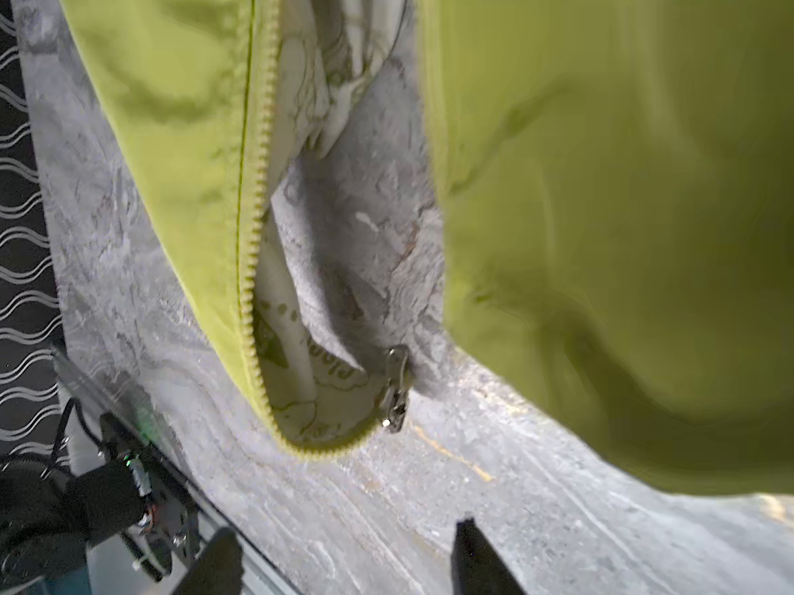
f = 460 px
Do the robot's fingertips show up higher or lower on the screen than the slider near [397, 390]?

lower

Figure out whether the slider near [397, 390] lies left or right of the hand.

right

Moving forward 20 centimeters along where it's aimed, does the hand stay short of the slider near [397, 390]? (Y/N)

N

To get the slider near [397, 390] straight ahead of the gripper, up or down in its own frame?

down

